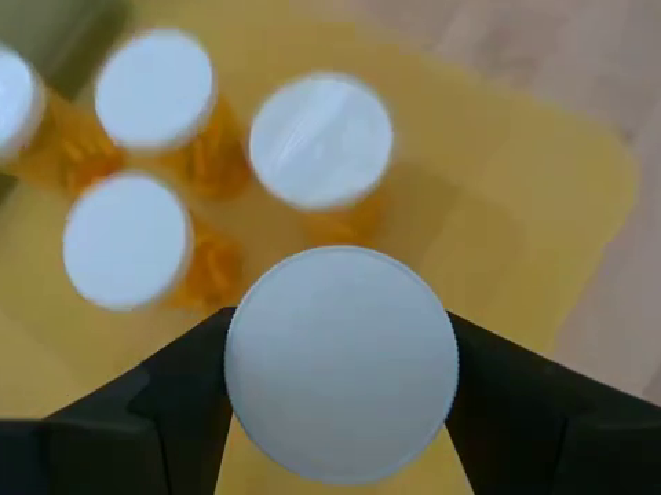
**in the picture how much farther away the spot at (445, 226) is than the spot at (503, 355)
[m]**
0.120 m

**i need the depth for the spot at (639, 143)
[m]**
0.199 m

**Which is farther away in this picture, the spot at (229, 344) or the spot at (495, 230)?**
the spot at (495, 230)

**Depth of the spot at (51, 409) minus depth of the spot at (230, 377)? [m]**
0.118 m

